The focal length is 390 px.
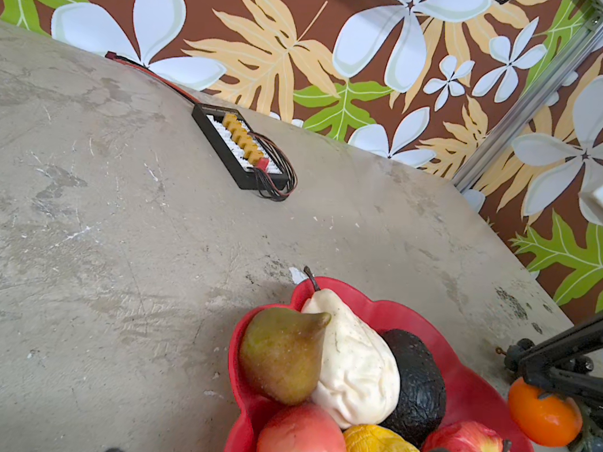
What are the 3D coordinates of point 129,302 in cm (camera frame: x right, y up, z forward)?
(-12.1, -5.0, 26.3)

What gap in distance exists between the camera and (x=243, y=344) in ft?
0.717

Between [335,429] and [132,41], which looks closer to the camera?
[335,429]

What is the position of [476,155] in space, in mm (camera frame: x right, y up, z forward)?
(392, 145, 922)

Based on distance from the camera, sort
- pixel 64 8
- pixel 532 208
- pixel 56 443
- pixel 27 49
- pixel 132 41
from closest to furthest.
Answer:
pixel 56 443 < pixel 27 49 < pixel 64 8 < pixel 132 41 < pixel 532 208

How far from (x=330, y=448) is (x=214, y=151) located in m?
0.356

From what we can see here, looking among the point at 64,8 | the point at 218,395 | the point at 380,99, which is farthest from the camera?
the point at 380,99

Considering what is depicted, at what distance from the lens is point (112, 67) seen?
0.484 m

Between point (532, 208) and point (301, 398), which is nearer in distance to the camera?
point (301, 398)

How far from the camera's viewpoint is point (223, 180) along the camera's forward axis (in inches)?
17.09

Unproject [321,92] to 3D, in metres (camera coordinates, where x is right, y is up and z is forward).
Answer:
(0.031, 0.213, 0.688)

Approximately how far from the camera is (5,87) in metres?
0.355

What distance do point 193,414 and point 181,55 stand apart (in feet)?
1.608

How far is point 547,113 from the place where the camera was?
84.6 cm

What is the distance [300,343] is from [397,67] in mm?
617

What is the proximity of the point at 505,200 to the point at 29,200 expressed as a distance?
0.884m

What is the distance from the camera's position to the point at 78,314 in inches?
9.35

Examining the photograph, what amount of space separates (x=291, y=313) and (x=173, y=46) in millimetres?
473

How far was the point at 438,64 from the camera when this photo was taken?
0.737 m

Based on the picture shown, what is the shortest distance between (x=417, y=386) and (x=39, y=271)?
0.267m

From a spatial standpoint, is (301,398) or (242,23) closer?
(301,398)

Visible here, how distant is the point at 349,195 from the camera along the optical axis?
575 millimetres

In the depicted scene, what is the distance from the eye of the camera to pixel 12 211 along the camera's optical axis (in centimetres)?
26.5
